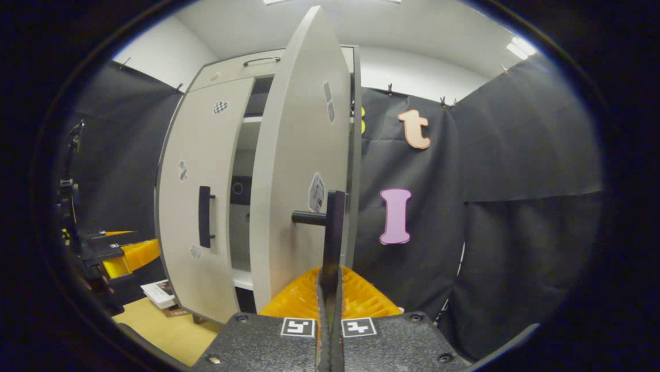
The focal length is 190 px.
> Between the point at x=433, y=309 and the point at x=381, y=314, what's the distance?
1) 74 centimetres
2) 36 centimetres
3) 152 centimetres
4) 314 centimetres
1
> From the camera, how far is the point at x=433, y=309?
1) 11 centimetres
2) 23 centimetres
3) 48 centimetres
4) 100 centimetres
3
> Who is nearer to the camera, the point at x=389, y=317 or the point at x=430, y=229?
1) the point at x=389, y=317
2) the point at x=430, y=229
1
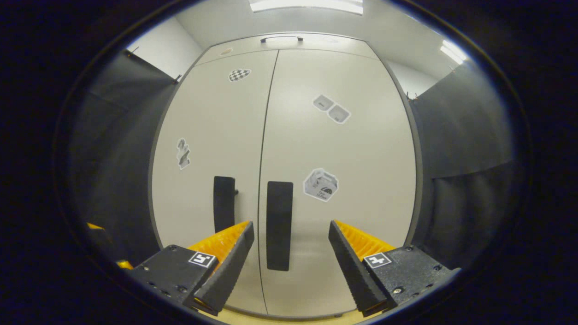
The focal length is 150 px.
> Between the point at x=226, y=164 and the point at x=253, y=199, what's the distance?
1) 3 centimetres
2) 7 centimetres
2
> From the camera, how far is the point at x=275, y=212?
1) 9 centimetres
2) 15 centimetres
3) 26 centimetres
2
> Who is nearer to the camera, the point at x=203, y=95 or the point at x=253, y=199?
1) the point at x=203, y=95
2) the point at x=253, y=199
2
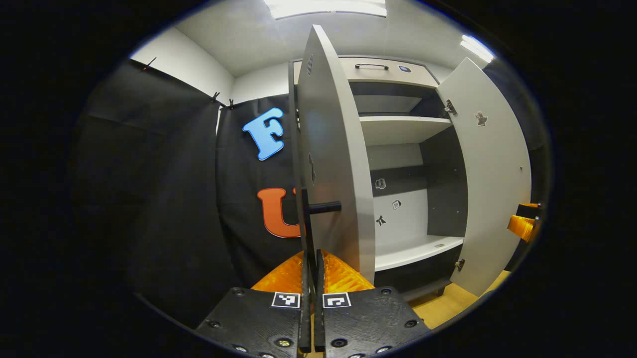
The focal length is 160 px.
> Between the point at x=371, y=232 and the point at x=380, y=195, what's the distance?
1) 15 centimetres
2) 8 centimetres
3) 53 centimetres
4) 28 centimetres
3
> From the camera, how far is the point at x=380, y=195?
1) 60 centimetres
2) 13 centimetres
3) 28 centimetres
1
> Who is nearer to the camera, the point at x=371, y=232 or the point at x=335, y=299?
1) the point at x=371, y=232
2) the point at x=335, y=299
2
